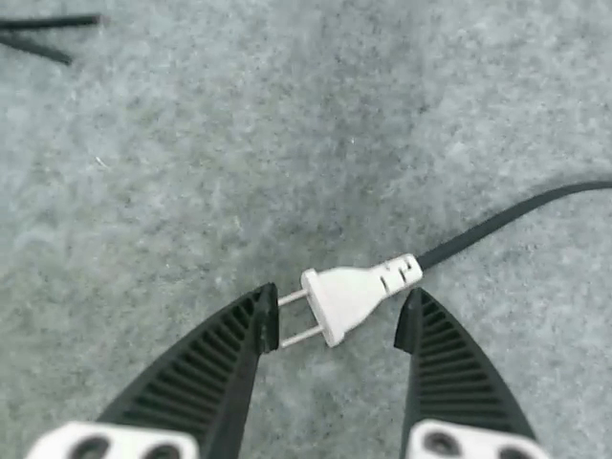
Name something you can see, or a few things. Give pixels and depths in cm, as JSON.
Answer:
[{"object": "plug", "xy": [349, 292], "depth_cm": 14.3}]

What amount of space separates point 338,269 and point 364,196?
0.104 ft

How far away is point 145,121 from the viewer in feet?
0.532

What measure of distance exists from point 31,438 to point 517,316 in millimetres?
174

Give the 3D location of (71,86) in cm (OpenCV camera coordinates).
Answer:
(-9.3, -5.4, 16.3)

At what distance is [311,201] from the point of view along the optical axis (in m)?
0.160

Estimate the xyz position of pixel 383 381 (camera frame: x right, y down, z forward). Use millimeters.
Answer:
(24, 53, 151)

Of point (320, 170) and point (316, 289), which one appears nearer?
point (316, 289)

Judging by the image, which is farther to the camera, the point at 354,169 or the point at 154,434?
the point at 354,169

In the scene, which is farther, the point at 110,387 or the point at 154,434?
the point at 110,387

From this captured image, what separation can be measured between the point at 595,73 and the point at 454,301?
0.108 meters

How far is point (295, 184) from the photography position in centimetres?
16.0

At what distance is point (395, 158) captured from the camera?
0.535ft

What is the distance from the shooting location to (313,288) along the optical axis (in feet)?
0.461

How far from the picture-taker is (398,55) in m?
0.169

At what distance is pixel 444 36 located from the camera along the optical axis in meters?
0.171

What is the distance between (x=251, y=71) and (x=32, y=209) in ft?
0.311

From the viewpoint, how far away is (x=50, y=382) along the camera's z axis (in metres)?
0.148
